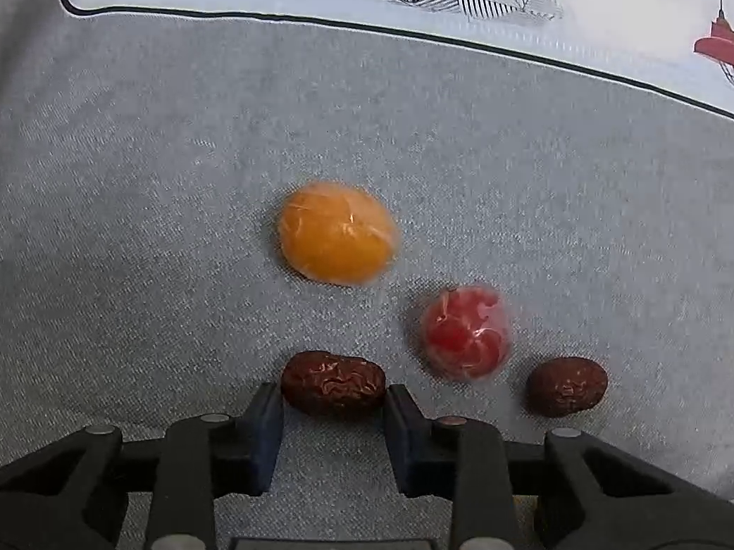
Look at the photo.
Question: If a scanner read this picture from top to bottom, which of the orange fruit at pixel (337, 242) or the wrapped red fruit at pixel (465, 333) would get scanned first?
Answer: the orange fruit

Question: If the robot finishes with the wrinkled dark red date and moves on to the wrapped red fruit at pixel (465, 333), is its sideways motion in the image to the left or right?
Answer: right

